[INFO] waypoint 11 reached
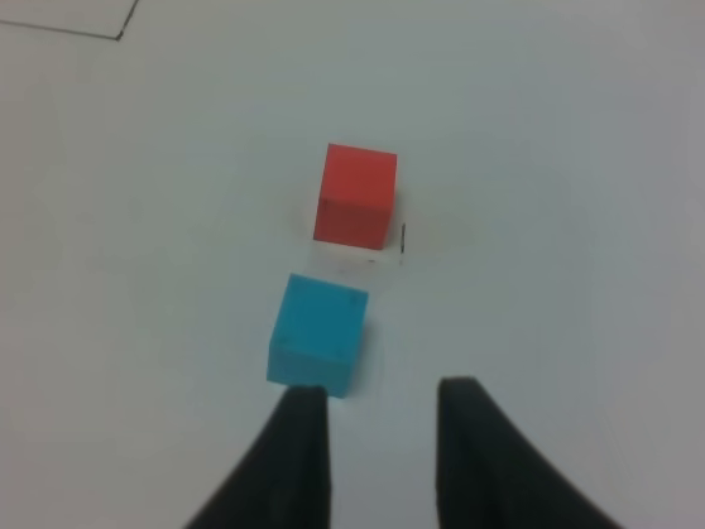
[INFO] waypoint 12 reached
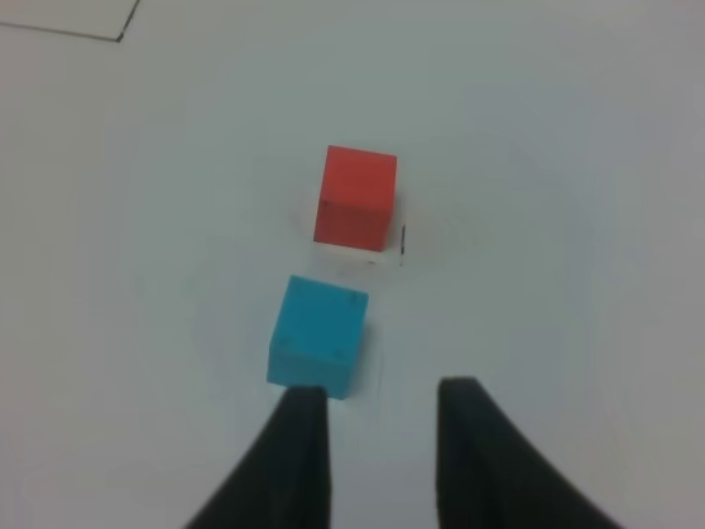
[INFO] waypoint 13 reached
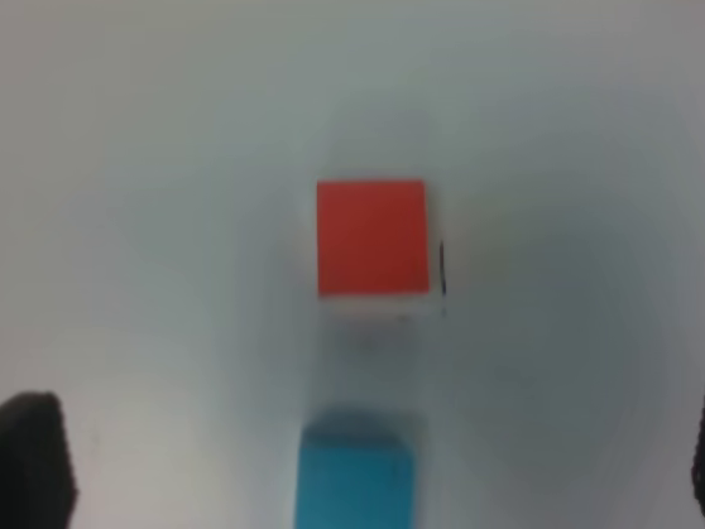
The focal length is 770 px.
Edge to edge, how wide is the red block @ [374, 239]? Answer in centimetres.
3.9cm.
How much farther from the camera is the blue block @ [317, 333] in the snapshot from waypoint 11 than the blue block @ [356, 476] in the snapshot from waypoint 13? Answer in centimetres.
9.7cm.
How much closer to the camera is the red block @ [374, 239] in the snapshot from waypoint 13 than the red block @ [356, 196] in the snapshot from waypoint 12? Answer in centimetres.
13.6cm.
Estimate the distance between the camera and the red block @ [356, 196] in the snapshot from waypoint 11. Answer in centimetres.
40.6cm.
